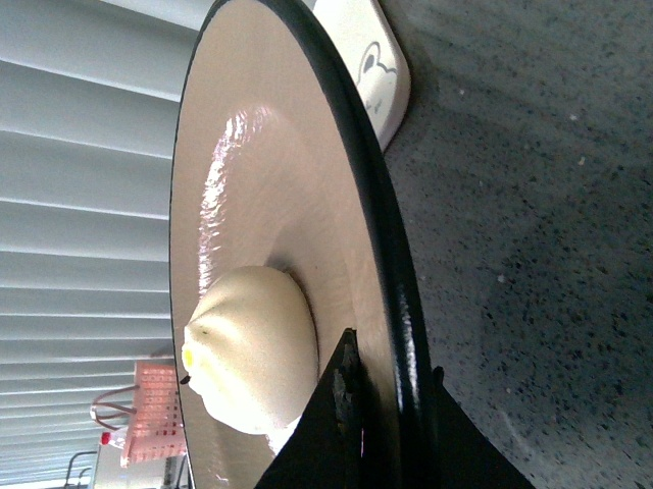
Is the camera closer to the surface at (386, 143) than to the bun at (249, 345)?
no
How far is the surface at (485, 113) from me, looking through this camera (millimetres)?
About 199 millimetres from the camera.
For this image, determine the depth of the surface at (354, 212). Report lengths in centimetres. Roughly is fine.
7 centimetres from the camera.
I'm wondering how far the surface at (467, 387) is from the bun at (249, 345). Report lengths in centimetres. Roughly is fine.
My estimate is 11 centimetres.
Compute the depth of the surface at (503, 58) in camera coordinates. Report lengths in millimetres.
191 millimetres, roughly.
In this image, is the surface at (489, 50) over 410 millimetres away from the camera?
no
